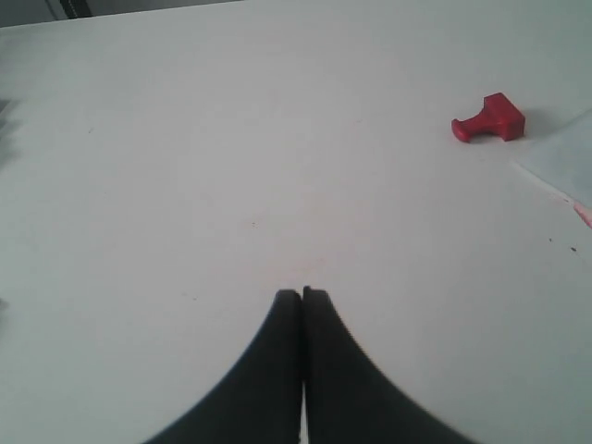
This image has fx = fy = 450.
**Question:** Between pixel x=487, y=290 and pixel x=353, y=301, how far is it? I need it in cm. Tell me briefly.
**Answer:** In the real scene, pixel x=353, y=301 and pixel x=487, y=290 are separated by 8.7 centimetres, point to point.

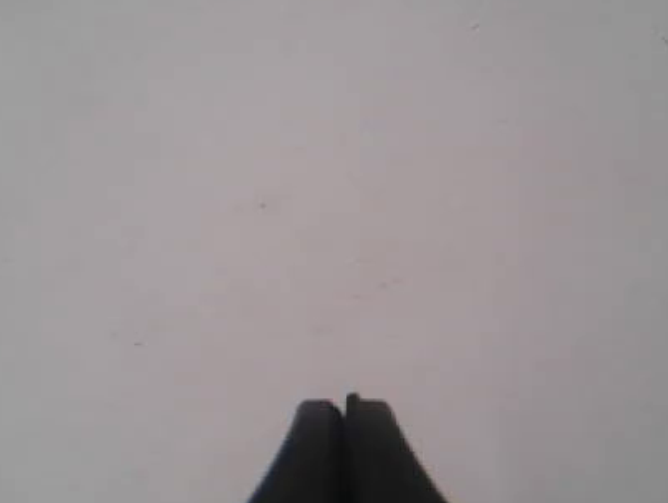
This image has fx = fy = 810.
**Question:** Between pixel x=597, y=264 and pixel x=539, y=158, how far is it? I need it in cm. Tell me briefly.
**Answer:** In the real scene, pixel x=539, y=158 and pixel x=597, y=264 are separated by 6.0 centimetres, point to point.

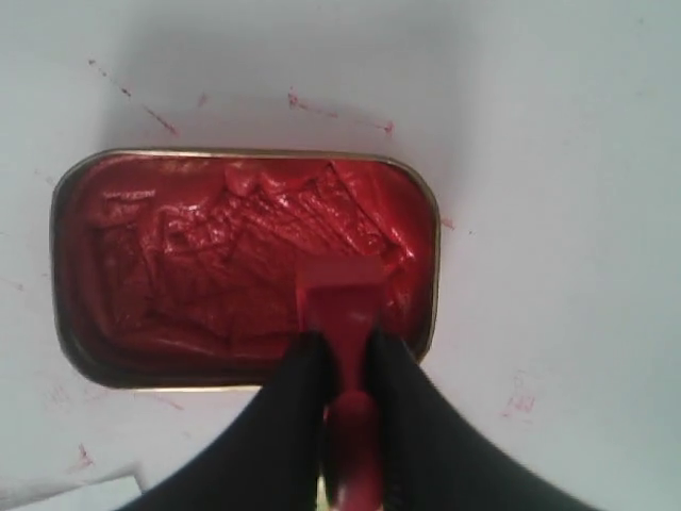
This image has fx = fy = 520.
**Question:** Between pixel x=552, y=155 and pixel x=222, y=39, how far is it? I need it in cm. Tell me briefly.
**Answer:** In the real scene, pixel x=222, y=39 and pixel x=552, y=155 are separated by 13.6 centimetres, point to point.

